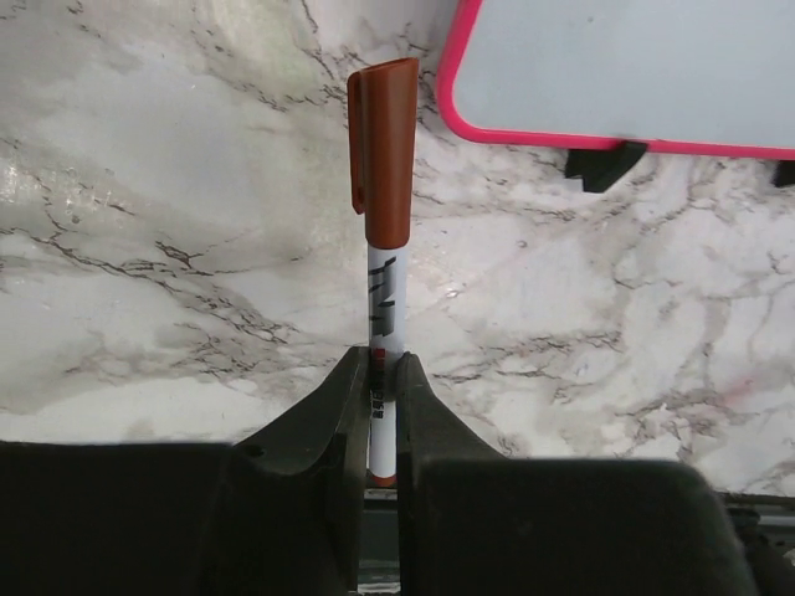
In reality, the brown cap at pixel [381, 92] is 0.014 metres wide.
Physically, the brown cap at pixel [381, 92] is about 0.040 metres in length.
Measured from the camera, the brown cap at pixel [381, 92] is 0.097 metres away.
